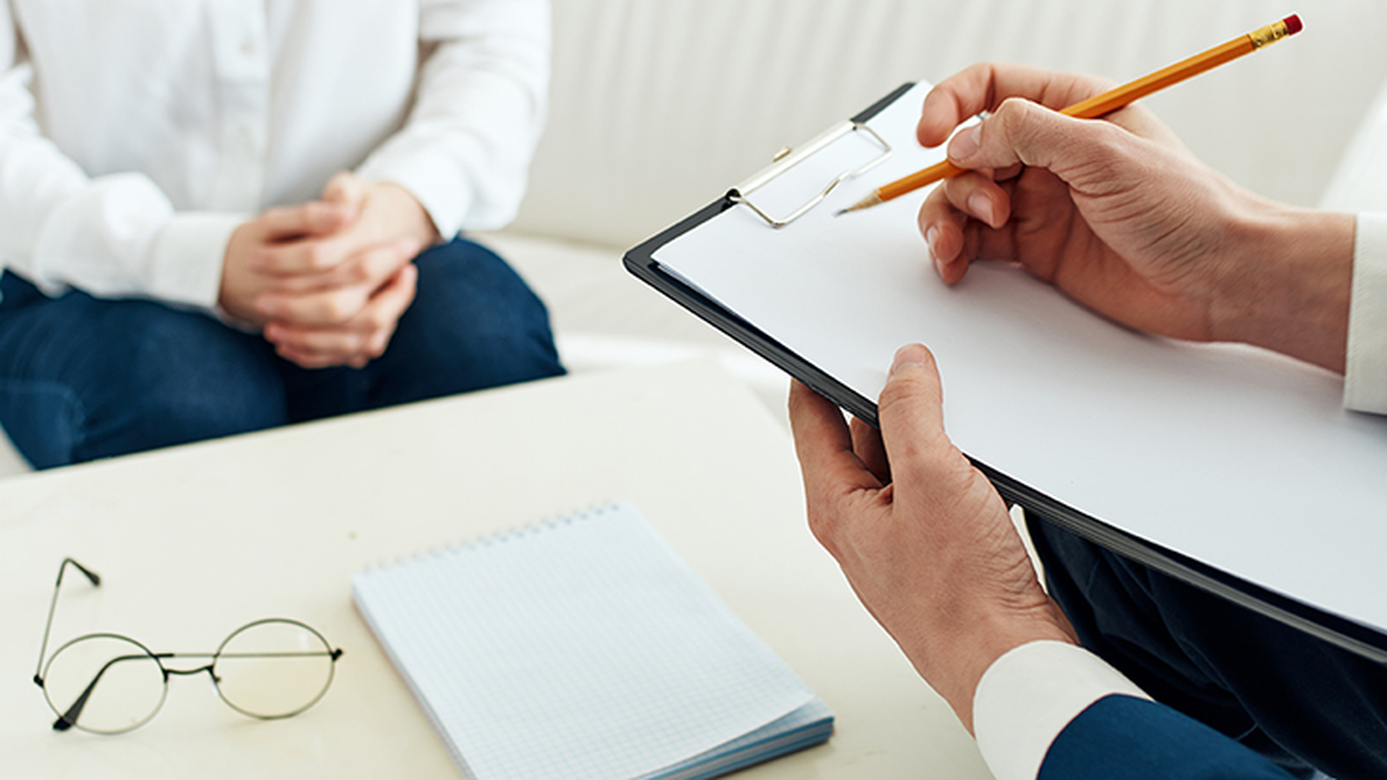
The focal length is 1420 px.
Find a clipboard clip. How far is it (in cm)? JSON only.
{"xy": [801, 157], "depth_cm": 59.3}
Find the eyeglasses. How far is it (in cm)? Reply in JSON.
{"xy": [144, 675], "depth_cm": 59.8}
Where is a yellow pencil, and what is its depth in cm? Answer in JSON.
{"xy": [1110, 102], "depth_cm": 56.7}
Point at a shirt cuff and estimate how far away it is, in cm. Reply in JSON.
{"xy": [425, 187], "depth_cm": 89.4}
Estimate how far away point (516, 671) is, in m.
0.598
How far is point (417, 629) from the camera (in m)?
0.620
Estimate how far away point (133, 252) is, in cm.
83.0
